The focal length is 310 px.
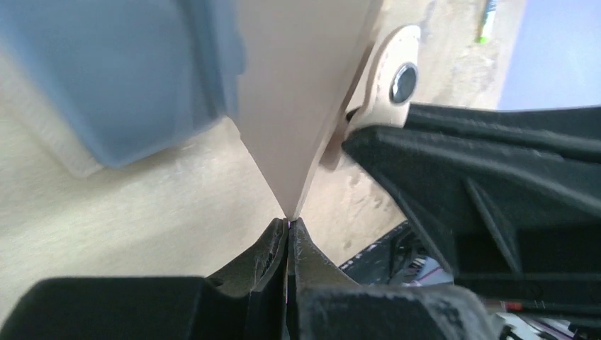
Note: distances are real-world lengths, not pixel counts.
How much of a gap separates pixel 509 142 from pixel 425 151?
2.7 centimetres

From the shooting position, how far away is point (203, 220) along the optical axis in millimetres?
198

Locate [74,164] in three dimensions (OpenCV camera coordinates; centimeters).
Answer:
(-10.6, -0.4, 13.9)

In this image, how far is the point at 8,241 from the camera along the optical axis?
13.1 centimetres

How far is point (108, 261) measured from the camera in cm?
16.3

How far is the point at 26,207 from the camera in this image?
0.431 feet

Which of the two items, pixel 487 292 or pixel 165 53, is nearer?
pixel 487 292

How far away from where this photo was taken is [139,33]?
142 millimetres

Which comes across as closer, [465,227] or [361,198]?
[465,227]

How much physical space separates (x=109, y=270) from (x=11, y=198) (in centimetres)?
6.0

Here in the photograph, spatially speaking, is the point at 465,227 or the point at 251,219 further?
the point at 251,219

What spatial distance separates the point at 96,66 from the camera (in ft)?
0.439

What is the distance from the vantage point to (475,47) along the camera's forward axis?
16.60 inches

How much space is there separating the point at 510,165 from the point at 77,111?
0.551 feet

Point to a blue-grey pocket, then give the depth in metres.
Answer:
(127,71), 0.143 metres

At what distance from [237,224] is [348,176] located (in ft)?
0.414

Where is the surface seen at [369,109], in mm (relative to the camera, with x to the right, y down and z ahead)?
(17, -17, 80)

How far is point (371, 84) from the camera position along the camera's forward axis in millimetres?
71
